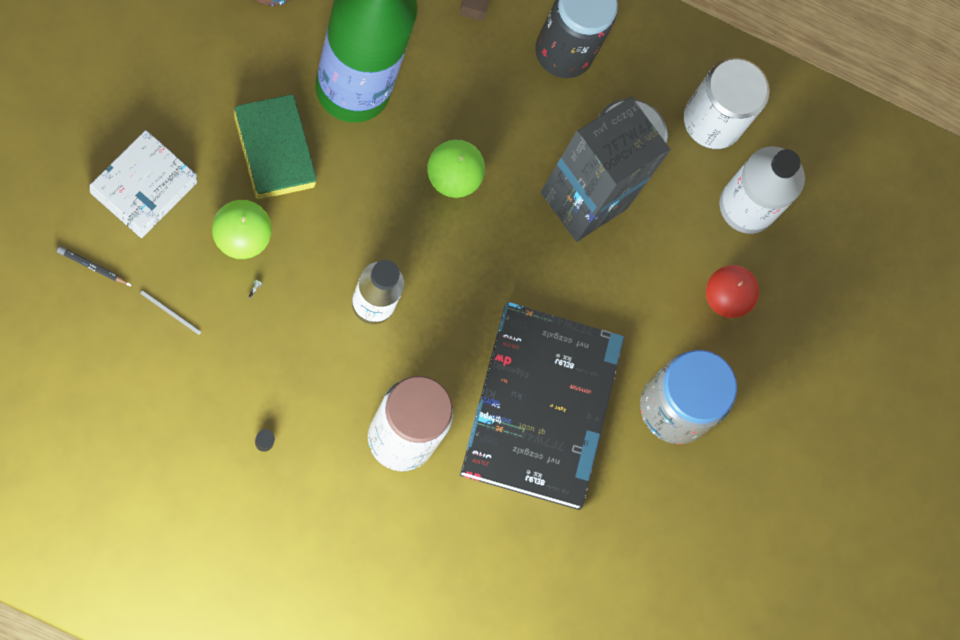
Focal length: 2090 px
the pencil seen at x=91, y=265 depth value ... 230 cm.
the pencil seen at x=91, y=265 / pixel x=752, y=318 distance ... 75 cm.
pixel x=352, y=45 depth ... 220 cm.
